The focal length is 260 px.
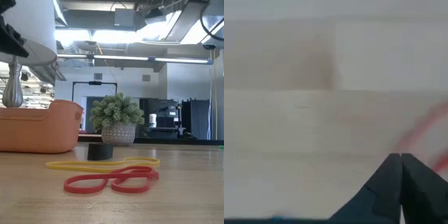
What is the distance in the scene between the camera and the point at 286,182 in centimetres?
20.9

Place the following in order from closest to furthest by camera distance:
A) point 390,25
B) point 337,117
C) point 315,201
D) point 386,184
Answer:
point 386,184
point 390,25
point 337,117
point 315,201

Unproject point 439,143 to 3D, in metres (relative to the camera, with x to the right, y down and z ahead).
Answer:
(0.074, 0.023, 0.175)

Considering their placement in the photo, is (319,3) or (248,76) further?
(248,76)

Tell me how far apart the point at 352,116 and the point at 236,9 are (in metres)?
0.106

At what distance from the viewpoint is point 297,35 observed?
0.181 metres

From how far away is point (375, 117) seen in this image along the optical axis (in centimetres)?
18.1

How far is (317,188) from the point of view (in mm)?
205

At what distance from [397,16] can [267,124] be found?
4.71 inches

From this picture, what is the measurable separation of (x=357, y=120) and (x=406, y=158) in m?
0.093

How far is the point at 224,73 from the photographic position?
7.83 inches

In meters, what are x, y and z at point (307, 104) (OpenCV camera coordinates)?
(-0.020, -0.005, 0.190)

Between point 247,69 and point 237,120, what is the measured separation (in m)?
0.039

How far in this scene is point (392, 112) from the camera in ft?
0.583

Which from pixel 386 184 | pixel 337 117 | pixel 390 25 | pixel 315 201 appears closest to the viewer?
pixel 386 184

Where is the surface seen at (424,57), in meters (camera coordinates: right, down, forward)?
(0.058, -0.036, 0.165)

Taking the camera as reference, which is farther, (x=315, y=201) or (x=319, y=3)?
(x=315, y=201)

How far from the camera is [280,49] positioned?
0.186m

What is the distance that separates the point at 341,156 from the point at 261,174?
66mm

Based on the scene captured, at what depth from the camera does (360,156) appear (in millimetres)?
191

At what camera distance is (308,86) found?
0.187 metres

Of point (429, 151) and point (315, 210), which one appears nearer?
point (429, 151)
